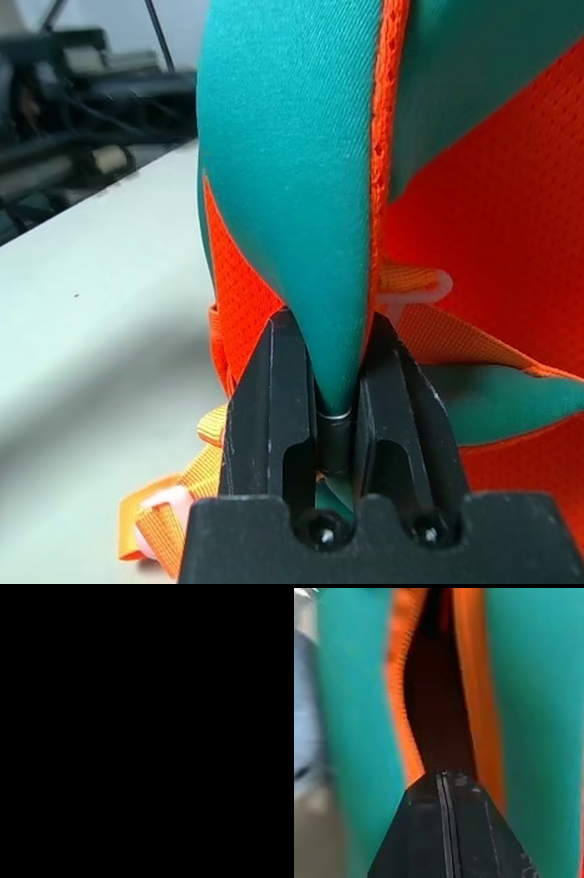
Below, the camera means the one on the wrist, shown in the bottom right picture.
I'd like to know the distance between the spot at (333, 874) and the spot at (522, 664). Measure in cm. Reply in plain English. The straight-line distance between the spot at (333, 874) and the spot at (522, 664) is 20.9 cm.
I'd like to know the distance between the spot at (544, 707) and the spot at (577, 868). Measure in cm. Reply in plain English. The straight-line distance between the spot at (544, 707) and the spot at (577, 868) is 5.2 cm.
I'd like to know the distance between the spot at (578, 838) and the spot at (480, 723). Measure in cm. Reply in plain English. The straight-line distance between the spot at (578, 838) and the spot at (480, 723) is 4.4 cm.
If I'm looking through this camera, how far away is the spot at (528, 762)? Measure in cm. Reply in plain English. The spot at (528, 762) is at a depth of 13.9 cm.
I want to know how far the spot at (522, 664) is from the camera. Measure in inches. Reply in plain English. The camera is separated from the spot at (522, 664) by 5.2 in.
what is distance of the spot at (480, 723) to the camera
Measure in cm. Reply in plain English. The distance from the camera to the spot at (480, 723) is 14.4 cm.
